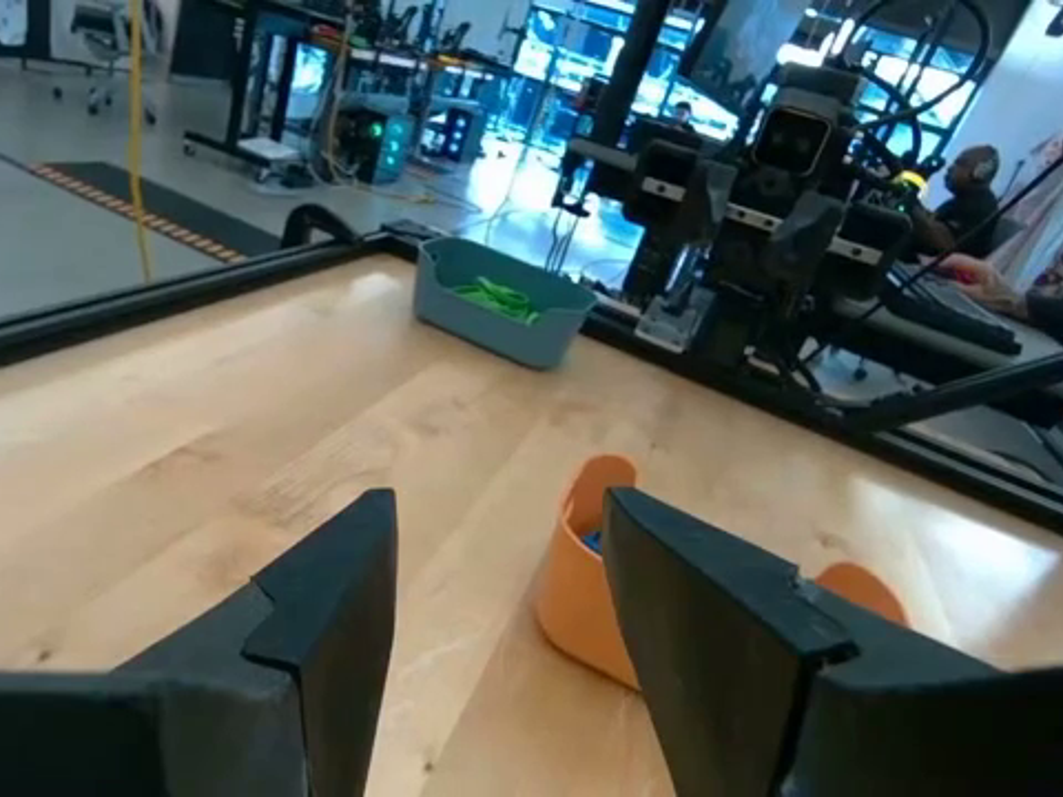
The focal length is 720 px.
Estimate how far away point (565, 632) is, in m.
0.314
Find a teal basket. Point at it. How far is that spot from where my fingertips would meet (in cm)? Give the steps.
Where the fingertips would meet: at (497, 531), depth ≈ 11.0 cm
Teal basket: at (457, 262), depth ≈ 68.4 cm
Forward = object depth − fingertip depth = 68.4 − 11.0 = 57.4 cm
Right of the fingertips ≈ 1.5 cm
Down from the fingertips ≈ -15.6 cm
Total distance = √(forward² + right² + down²) = √(57.4² + 1.5² + (-15.6)²) = 59.5 cm
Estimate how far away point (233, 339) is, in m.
0.496
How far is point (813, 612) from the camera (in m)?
0.067
